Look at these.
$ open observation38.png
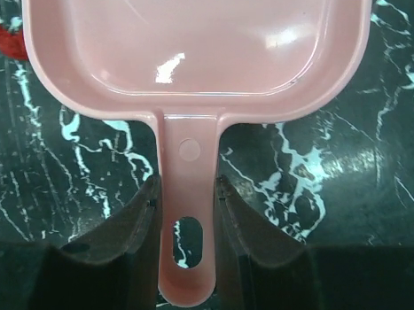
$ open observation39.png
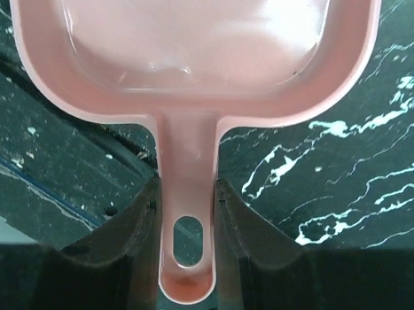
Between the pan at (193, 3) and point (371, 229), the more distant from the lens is point (371, 229).
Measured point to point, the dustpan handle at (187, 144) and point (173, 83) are 4 centimetres apart.
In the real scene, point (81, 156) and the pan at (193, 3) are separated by 13 centimetres, point to point.
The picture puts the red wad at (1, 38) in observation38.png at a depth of 31 centimetres.
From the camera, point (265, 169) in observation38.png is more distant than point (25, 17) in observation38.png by 15 centimetres.
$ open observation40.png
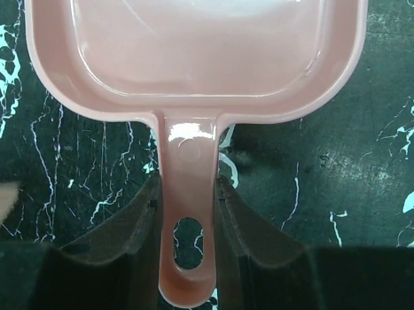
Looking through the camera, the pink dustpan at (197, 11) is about 15 centimetres away.
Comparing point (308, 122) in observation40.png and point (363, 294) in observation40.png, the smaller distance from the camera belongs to point (363, 294) in observation40.png.
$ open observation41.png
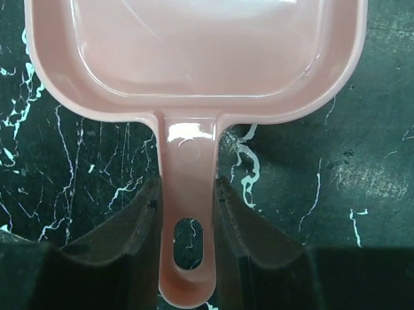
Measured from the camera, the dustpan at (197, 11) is 16 centimetres away.
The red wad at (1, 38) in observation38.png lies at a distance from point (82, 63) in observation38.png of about 21 centimetres.
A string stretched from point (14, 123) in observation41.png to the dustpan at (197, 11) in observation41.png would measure 21 centimetres.
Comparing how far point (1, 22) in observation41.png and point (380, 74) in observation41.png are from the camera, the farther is point (1, 22) in observation41.png.
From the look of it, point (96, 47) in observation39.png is 16 centimetres from the camera.
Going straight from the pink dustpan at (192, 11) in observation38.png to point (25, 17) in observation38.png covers 7 centimetres.
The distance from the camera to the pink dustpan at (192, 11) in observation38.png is 15 centimetres.
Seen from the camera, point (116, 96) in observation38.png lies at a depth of 16 centimetres.
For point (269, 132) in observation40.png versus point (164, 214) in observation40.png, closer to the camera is point (164, 214) in observation40.png.
